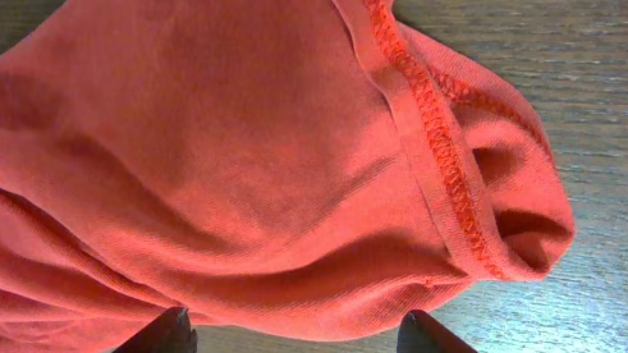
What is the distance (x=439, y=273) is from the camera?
0.148 m

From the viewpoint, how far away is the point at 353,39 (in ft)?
0.450

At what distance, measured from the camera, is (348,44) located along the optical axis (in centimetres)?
14.0

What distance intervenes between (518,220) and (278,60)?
0.100 meters

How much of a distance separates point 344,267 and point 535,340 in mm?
77

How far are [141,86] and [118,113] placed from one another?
0.015 m

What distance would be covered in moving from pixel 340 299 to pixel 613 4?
13.0 cm

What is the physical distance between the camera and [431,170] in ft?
0.464

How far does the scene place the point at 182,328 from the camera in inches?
3.52

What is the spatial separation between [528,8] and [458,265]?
3.45 inches

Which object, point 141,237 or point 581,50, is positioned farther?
point 141,237

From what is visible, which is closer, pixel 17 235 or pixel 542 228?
pixel 542 228

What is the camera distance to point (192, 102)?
0.152 meters

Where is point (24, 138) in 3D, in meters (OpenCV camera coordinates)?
(-0.116, -0.015, 0.160)

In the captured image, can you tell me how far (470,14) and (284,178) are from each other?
8.4 cm

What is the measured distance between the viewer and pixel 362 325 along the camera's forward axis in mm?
159

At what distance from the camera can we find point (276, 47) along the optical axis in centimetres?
14.4

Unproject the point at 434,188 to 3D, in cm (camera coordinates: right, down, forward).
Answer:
(4.1, 0.4, 14.3)

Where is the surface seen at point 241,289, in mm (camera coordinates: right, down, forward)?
(-29, 44, 161)

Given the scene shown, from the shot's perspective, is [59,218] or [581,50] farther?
[59,218]

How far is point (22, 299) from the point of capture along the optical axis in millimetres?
179
